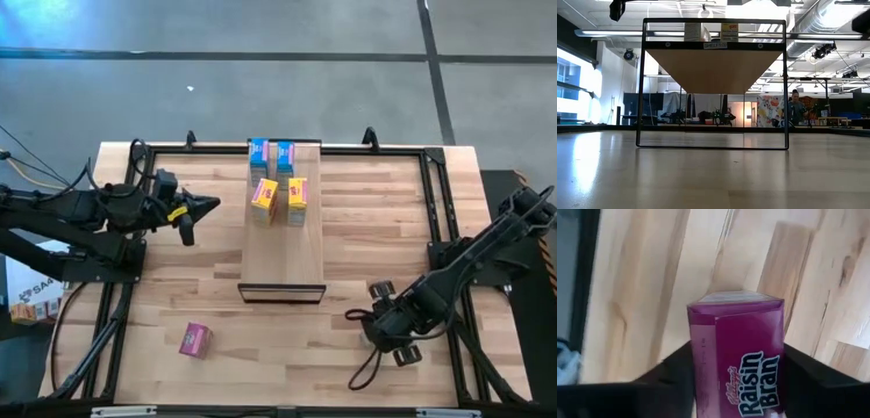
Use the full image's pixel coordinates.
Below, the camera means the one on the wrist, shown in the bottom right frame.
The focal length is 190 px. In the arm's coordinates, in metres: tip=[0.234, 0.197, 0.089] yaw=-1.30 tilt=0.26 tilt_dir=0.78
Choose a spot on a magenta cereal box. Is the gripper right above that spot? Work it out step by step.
Magenta cereal box: at (736, 354)
Spot straight below the gripper: (736, 346)
Offset right in the image ≈ 0.001 m
Offset up in the image ≈ 0.008 m, after correcting for the viewing angle (in raw pixels, the point is below the landing spot)
Image right, in the arm's axes = (cos(yaw), sin(yaw)) = (cos(-1.30), sin(-1.30)) = (0.267, -0.964)
Image up, in the arm's axes = (-sin(yaw), cos(yaw)) = (0.964, 0.267)
Move = offset right × image right + offset up × image up = 0.001 × (0.267, -0.964) + 0.008 × (0.964, 0.267) = (0.008, 0.001) m
Goal = tip + move = (0.234, 0.197) + (0.008, 0.001) = (0.242, 0.198) m
Length of the move = √(0.008² + 0.001²) = 0.008 m
Lined up (within 0.02 m)? 0.008 < 0.02, so yes
